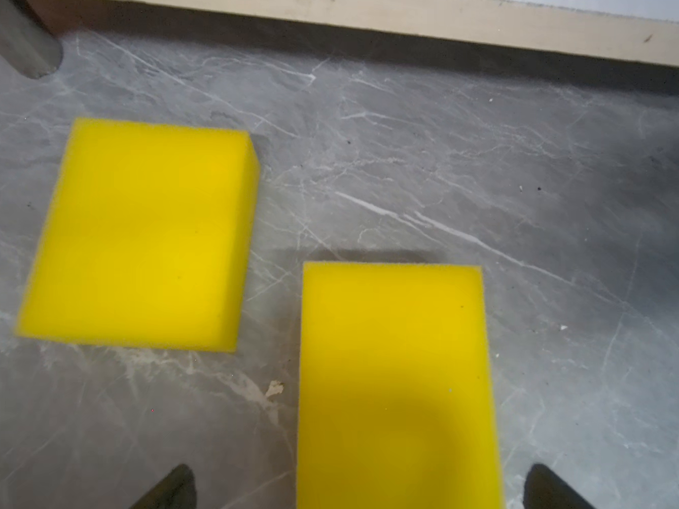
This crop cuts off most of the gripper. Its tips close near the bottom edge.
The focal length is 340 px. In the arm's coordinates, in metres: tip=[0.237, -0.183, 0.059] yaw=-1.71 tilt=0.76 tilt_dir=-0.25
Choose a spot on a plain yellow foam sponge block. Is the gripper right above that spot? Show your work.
Plain yellow foam sponge block: at (398, 447)
Spot straight below the gripper: (352, 472)
Gap right in the image: about 0.016 m
Gap up in the image: about 0.006 m
Image right, in the arm's axes = (cos(yaw), sin(yaw)) = (cos(-1.71), sin(-1.71)) = (-0.139, -0.990)
Image up, in the arm's axes = (-sin(yaw), cos(yaw)) = (0.990, -0.139)
Move = gap right * image right + gap up * image up = 0.016 * (-0.139, -0.990) + 0.006 * (0.990, -0.139) = (0.004, -0.017) m
New position = tip + move = (0.237, -0.183) + (0.004, -0.017) = (0.241, -0.200) m
Length of the move = sqrt(0.004^2 + (-0.017)^2) = 0.017 m
Lined up (within 0.02 m)? 0.017 < 0.02, so yes
